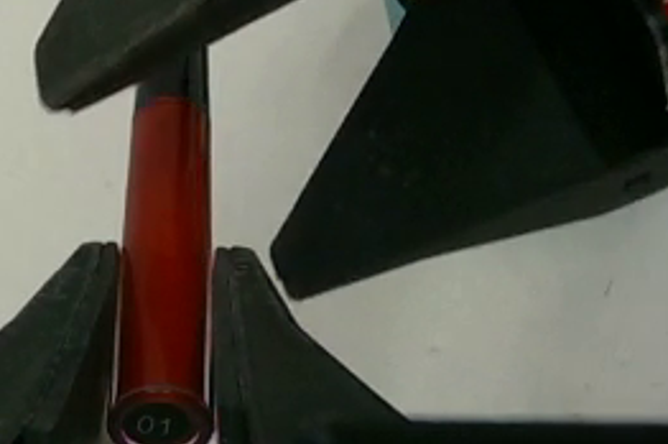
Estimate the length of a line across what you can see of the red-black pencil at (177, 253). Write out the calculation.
True span: about 1.2 cm
Edge pixels: (122, 254), (211, 253)
Span in the image = sqrt((211 - 122)^2 + (254 - 253)^2) = 89 px
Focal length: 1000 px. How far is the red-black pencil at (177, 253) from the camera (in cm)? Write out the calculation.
Depth = focal length * true span / span in the image = 1000 * 1.2 / 89 = 13.5 cm
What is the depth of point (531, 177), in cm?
18.2
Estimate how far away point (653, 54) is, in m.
0.165
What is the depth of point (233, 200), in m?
0.514
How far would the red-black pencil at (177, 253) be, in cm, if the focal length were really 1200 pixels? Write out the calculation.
Depth = focal length * true span / span in the image = 1200 * 1.2 / 89 = 16.2 cm
